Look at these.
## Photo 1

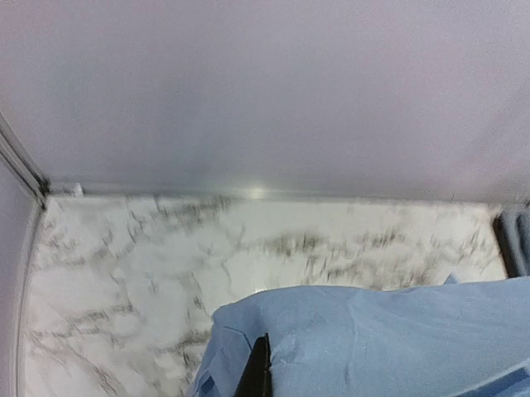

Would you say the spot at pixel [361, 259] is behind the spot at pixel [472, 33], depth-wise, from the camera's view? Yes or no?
Yes

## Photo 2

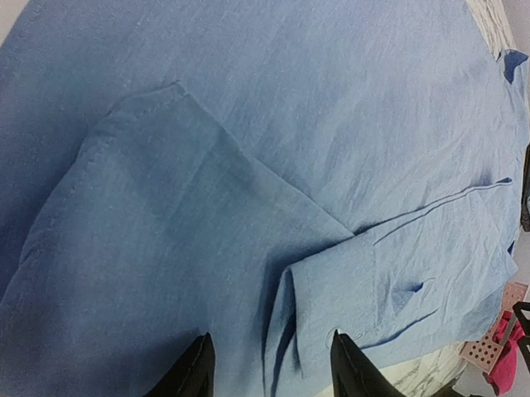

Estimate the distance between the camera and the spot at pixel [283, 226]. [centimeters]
10.7

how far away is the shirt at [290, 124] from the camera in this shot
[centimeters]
10.1

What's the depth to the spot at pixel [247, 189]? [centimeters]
9.5

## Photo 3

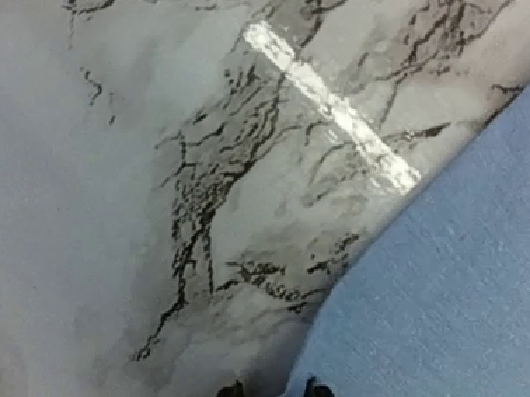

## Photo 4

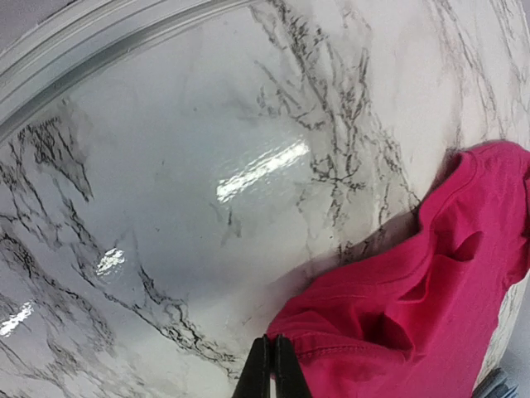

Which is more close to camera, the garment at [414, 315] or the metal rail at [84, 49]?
metal rail

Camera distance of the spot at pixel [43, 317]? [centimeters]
10.5

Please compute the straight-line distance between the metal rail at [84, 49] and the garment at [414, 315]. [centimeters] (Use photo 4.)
25.4

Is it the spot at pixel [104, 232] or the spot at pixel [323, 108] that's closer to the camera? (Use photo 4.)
spot at pixel [104, 232]

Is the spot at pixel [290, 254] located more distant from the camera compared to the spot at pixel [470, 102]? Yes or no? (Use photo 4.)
No

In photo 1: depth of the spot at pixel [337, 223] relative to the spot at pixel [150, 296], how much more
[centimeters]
10.1

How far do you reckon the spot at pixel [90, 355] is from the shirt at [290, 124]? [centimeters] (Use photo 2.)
10.8

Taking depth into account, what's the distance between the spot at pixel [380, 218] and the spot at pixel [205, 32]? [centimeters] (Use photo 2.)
12.1

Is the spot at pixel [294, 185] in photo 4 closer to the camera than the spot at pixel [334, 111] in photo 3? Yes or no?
No

